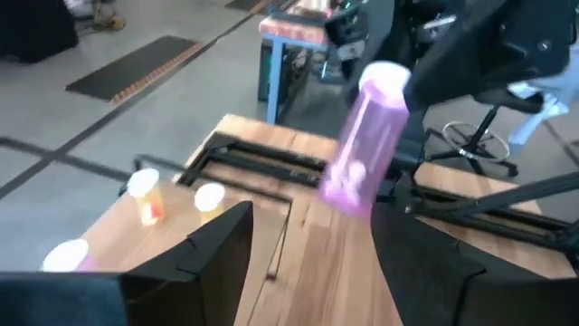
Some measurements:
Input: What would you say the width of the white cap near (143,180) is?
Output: I'd put it at 3.4 cm.
